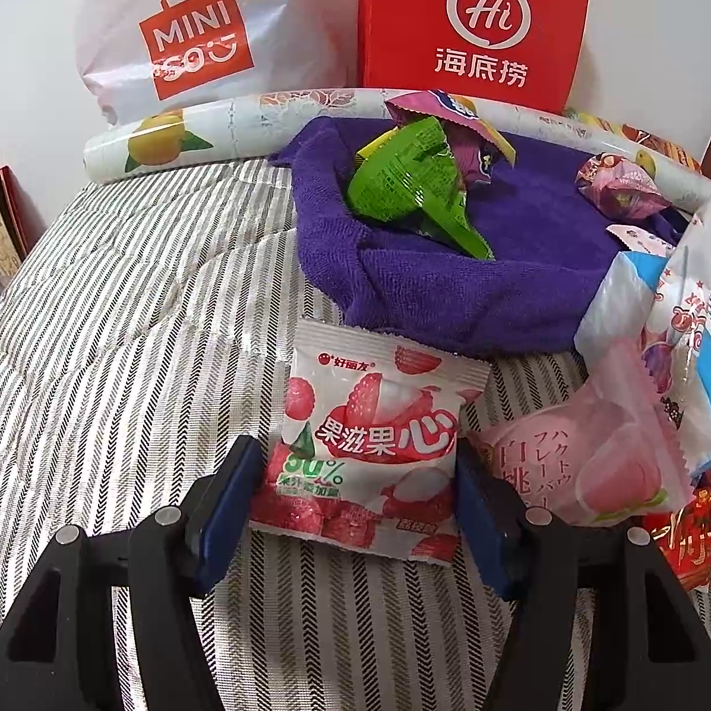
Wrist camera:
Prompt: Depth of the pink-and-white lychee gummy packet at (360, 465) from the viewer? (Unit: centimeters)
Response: The depth is 10.3 cm.

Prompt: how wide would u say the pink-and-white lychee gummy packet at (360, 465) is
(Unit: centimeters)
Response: 5.3 cm, roughly.

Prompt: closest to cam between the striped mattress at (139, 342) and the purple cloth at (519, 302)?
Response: It looks like the purple cloth is nearer.

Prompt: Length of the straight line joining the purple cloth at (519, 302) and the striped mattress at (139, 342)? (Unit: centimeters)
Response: roughly 16.6 cm

